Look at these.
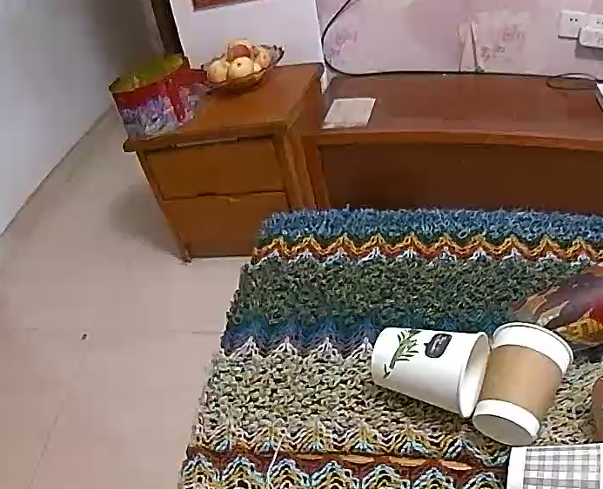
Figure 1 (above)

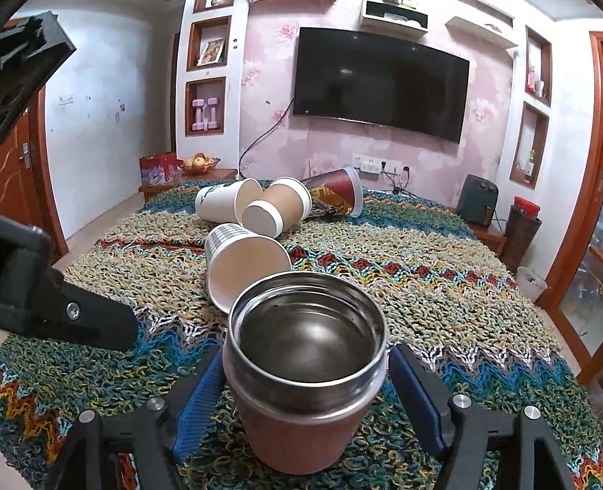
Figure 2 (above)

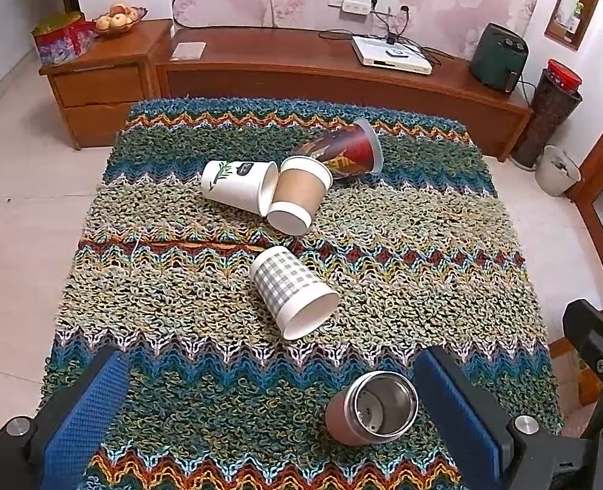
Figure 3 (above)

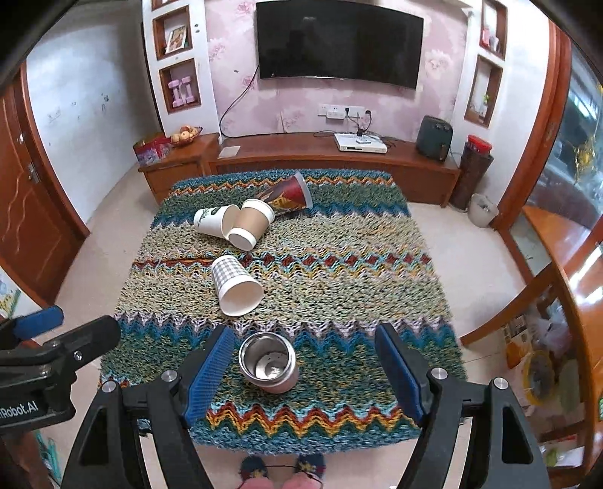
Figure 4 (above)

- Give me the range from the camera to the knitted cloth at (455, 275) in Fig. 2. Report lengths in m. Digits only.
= 0.31
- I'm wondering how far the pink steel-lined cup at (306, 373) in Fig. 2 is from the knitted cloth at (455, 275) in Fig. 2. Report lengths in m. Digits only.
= 0.29
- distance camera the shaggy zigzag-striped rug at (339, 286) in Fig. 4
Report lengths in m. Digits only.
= 0.40
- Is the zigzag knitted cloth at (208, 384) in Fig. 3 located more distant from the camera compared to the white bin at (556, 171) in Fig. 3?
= no
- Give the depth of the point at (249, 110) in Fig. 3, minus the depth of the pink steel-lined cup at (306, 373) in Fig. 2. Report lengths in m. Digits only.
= 0.52
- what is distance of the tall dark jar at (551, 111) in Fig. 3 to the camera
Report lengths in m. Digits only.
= 1.41
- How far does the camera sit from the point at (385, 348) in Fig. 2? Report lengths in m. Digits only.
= 0.08
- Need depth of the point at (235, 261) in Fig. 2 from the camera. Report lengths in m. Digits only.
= 0.20
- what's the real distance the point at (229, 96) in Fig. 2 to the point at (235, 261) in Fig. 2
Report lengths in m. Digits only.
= 1.61
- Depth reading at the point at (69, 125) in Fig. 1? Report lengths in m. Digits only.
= 2.57
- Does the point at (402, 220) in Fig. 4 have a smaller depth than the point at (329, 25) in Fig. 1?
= yes
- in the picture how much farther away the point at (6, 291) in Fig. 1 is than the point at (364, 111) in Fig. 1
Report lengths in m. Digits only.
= 0.40
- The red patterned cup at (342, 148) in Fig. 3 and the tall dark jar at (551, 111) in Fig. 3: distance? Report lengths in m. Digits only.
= 1.64
